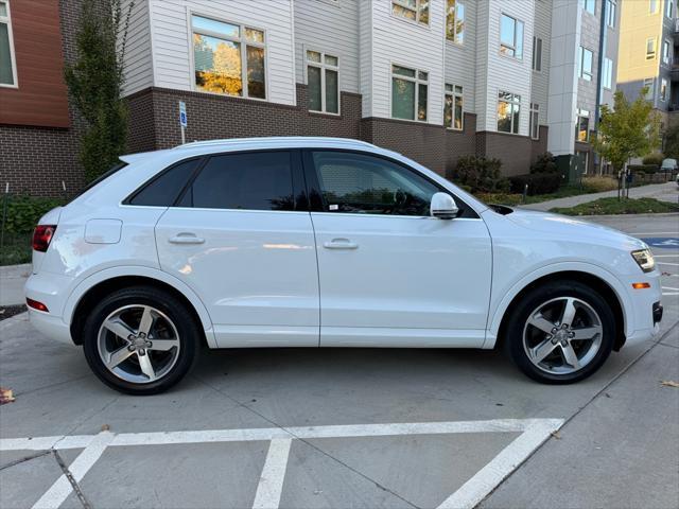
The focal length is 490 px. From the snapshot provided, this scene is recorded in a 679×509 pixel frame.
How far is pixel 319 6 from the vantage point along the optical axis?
1510cm

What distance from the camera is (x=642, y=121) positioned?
675 inches

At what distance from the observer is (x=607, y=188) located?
2356cm

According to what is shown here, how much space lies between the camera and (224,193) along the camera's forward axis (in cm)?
355

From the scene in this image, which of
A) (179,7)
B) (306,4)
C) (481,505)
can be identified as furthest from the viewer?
(306,4)

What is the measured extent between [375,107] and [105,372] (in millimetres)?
13991

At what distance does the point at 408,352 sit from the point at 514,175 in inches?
791

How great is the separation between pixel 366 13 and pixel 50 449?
15985 mm

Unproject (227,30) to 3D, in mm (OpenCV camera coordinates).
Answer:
(-2810, -5633, 12219)

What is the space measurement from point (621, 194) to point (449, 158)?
7.68 m

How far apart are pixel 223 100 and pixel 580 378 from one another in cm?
1087

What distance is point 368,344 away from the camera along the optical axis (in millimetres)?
3564

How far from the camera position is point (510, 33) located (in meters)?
21.7

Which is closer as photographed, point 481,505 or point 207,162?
point 481,505

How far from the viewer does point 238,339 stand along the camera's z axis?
3.55 metres

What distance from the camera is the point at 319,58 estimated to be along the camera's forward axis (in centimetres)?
1534

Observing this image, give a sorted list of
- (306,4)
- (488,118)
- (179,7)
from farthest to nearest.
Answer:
(488,118) > (306,4) > (179,7)

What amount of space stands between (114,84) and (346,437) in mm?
8949

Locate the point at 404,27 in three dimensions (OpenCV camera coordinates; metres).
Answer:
(2.22, -7.74, 16.55)

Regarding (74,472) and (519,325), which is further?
(519,325)

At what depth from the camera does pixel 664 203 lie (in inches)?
694

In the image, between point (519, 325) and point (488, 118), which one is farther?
point (488, 118)

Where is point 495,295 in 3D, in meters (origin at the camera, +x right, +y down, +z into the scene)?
(1.13, 0.29, 3.51)
